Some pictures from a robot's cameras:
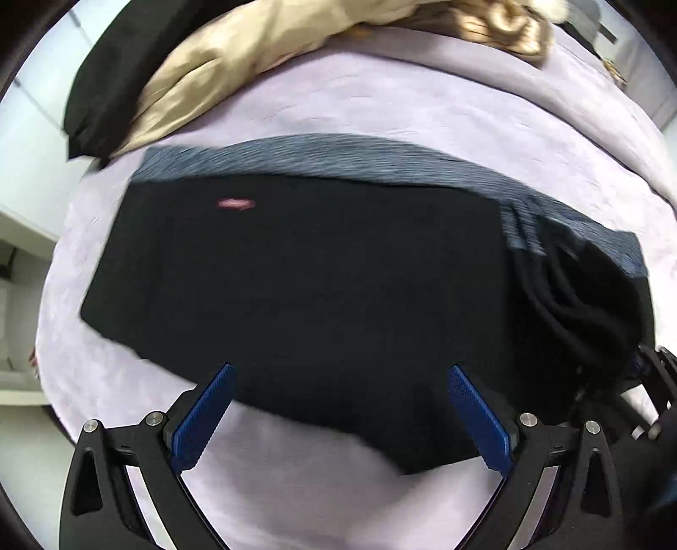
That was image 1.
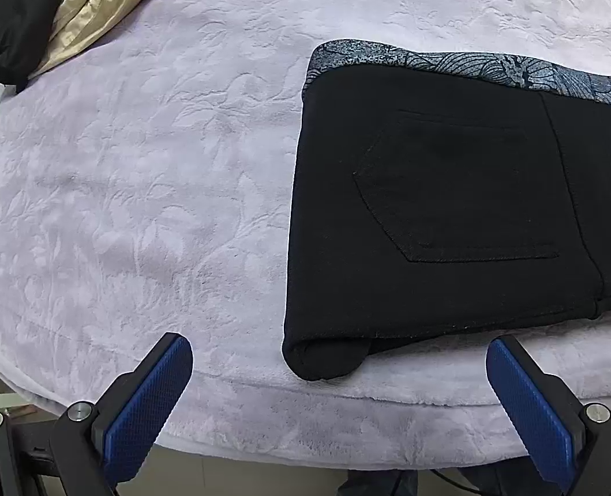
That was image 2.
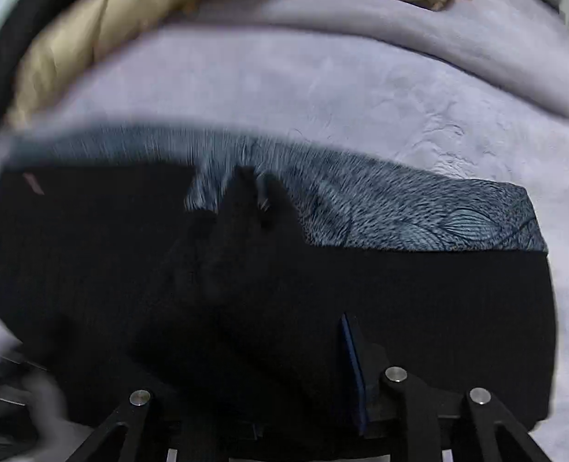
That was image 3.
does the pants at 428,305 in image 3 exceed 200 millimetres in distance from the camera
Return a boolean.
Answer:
False
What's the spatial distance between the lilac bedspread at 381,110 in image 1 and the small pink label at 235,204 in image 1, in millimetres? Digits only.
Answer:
132
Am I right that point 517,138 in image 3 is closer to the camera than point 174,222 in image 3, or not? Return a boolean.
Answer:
False
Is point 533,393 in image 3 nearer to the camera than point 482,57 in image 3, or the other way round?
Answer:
point 533,393 in image 3
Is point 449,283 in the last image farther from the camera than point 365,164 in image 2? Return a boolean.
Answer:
False
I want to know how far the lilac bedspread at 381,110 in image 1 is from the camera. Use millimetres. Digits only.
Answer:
170
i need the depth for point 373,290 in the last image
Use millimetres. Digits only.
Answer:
122
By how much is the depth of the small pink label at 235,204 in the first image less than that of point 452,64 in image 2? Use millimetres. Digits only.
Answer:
46
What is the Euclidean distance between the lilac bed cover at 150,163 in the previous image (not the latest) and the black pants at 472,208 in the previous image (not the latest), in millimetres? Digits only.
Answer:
256
